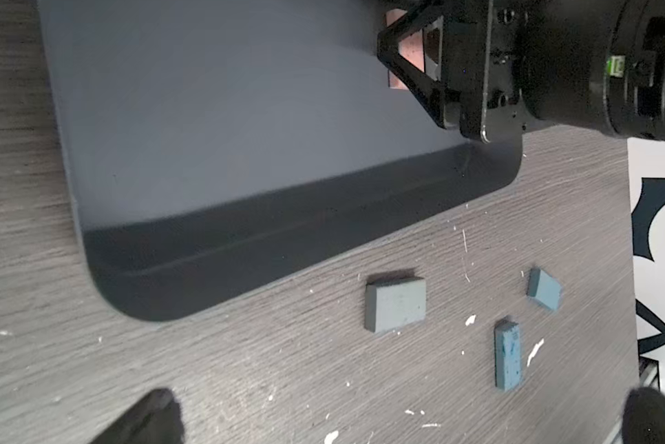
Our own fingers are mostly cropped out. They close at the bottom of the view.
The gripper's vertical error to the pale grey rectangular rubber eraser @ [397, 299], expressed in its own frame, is 11 centimetres down.
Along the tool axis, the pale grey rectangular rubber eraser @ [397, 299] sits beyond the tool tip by 15 centimetres.
